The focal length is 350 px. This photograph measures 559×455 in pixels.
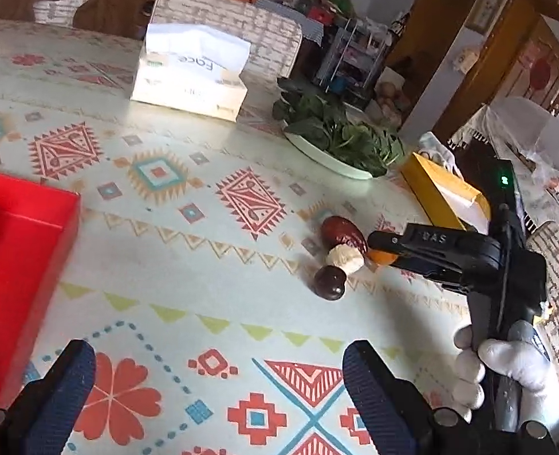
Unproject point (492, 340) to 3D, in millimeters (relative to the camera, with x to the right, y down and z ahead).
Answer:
(158, 77, 212)

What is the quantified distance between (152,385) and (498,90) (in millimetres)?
3095

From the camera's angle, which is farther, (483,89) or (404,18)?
(404,18)

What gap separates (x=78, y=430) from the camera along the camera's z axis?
131 mm

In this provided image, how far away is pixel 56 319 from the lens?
0.548ft

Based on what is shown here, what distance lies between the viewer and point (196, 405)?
173mm

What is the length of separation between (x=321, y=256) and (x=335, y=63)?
389.4 centimetres

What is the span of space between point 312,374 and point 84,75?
0.450m

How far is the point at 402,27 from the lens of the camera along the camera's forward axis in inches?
131.14

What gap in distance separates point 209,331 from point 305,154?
1.025 ft

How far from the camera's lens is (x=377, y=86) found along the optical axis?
11.637ft

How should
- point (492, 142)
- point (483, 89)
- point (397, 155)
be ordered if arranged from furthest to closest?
point (483, 89) → point (492, 142) → point (397, 155)

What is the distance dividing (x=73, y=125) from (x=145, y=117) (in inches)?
3.53

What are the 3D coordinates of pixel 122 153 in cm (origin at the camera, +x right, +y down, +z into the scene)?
(-14.5, -7.1, 30.3)

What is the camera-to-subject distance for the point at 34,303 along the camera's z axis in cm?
13.7

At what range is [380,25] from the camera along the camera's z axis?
3434 millimetres

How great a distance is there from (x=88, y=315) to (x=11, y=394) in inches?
2.81

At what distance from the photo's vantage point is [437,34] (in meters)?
2.924

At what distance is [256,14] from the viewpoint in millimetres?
816

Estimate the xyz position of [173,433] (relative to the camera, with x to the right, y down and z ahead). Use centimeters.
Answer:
(-5.2, 10.7, 15.5)

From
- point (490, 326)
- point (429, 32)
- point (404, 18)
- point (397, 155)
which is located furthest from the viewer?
point (404, 18)

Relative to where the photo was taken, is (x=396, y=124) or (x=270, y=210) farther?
(x=396, y=124)

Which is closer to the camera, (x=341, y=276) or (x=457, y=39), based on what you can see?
(x=341, y=276)
